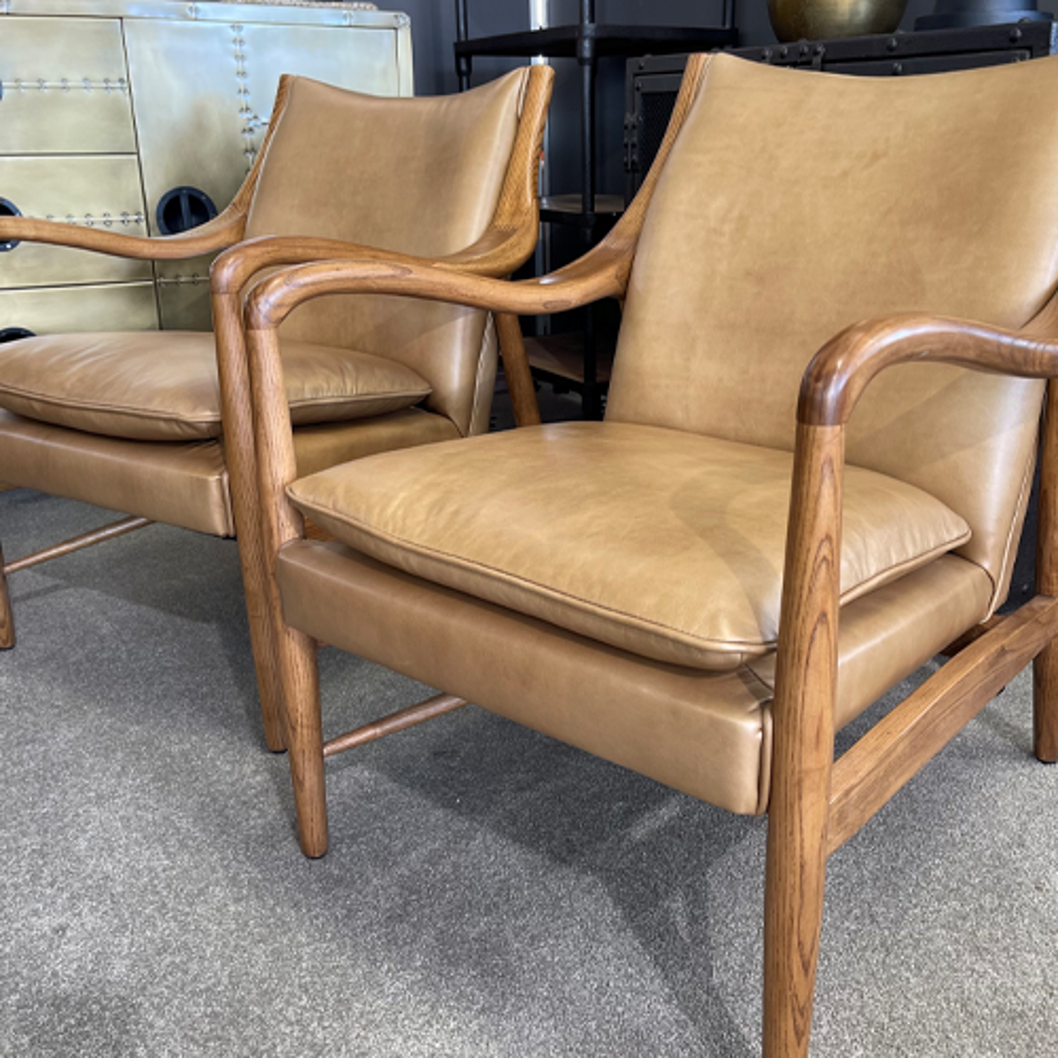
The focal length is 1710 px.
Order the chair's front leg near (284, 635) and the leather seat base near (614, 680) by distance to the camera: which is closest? Looks like the leather seat base.
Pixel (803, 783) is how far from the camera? 147.1 cm or so.
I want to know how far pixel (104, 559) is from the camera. Its depth is about 291.4 cm.
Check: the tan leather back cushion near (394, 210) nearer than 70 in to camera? nope
